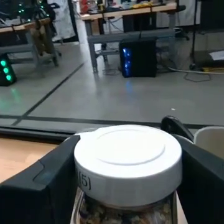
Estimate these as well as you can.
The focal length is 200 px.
| lens-to-white cap at (127, 155) distance | 0.3 feet |
| the spot at (150, 31) depth | 9.1 feet |
| the spot at (33, 21) or the spot at (163, 11) farther away | The spot at (33, 21) |
| the spot at (93, 211)/the spot at (206, 98) farther from lens | The spot at (206, 98) |
| straight-line distance the spot at (150, 31) to the white cap at (127, 155) | 9.8 feet |
| camera proximity the spot at (188, 33) vs the spot at (197, 87) | The spot at (197, 87) |
